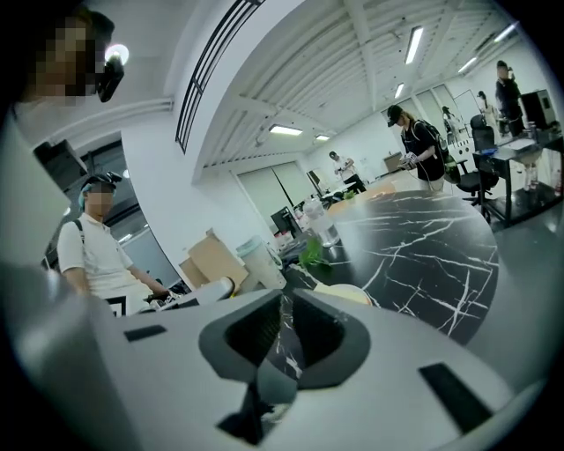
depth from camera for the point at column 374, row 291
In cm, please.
22
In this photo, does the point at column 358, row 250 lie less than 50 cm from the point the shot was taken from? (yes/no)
Yes
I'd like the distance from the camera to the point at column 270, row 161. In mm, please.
4395
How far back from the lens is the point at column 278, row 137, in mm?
3361
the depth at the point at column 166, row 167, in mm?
2223
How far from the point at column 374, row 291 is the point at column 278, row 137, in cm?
409
